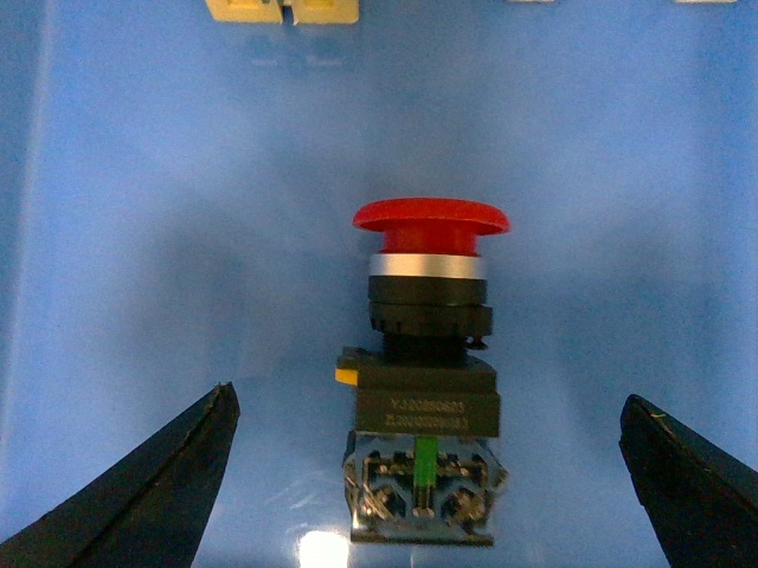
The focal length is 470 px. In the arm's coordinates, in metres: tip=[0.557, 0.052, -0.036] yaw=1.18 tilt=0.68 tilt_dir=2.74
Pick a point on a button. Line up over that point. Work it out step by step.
Button: pixel (429, 376)
Going straight down, the gripper lands at: (418, 389)
Error right in the picture ≈ 0.002 m
Error up in the picture ≈ 0.003 m
Picture right, in the arm's axes = (cos(yaw), sin(yaw)) = (cos(1.18), sin(1.18)) = (0.381, 0.925)
Picture up, in the arm's axes = (-sin(yaw), cos(yaw)) = (-0.925, 0.381)
Move = error right * picture right + error up * picture up = 0.002 * (0.381, 0.925) + 0.003 * (-0.925, 0.381) = (-0.002, 0.003) m
Target = tip + move = (0.557, 0.052) + (-0.002, 0.003) = (0.555, 0.055) m
Distance to move = sqrt((-0.002)^2 + 0.003^2) = 0.004 m
Lined up before the move (within 0.02 m)? 0.004 < 0.02, so yes
